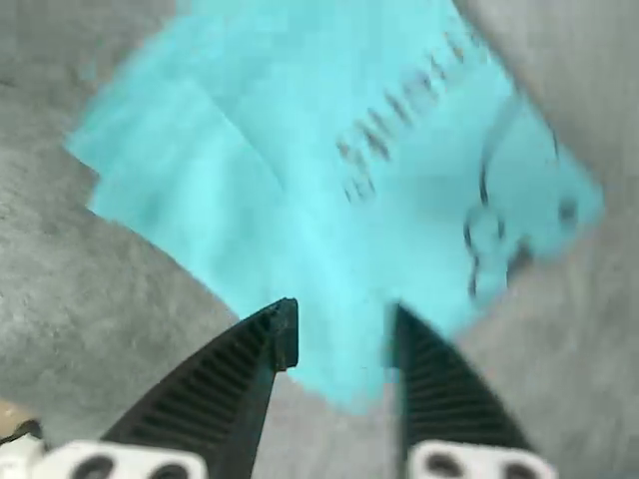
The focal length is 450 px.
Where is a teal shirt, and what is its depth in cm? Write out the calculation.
Pixel: (329, 180)
Edge pixels: (194, 274), (479, 33)
Size in the image = sqrt((479 - 194)^2 + (274 - 33)^2) = 373 px
Real size ≈ 16.1 cm
Distance from the camera = focal length * real size / size in the image = 450 * 16.1 / 373 = 19.4 cm
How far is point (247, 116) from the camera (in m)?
0.189
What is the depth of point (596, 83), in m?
0.185
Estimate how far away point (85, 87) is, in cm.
18.6
